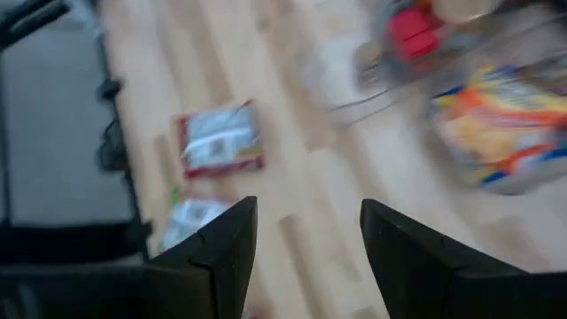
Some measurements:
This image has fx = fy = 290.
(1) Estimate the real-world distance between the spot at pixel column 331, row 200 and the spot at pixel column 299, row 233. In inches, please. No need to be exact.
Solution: 3 inches
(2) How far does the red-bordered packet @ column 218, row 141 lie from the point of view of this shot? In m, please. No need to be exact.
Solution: 0.46 meters
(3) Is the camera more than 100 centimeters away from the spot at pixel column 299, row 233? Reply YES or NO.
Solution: NO
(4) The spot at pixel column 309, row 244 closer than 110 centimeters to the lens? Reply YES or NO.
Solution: YES
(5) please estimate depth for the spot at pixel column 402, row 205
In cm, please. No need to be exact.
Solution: 41 centimeters
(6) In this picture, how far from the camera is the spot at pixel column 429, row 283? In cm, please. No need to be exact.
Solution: 7 centimeters
